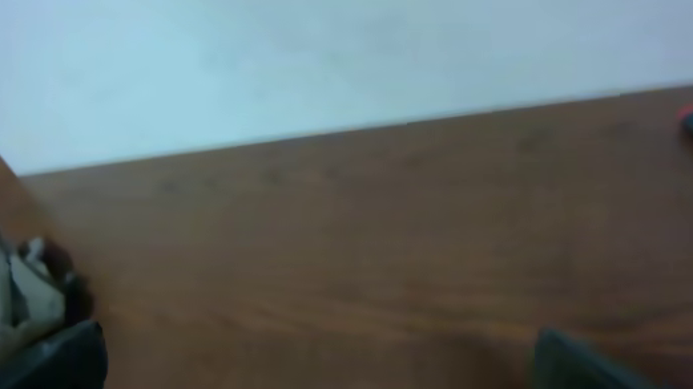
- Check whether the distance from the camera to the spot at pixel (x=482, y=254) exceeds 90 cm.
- No.
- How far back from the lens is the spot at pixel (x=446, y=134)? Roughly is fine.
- Roughly 55 cm.
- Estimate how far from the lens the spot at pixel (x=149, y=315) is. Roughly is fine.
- Depth: 44 cm.
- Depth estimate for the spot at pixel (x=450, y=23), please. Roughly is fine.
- Close to 52 cm.
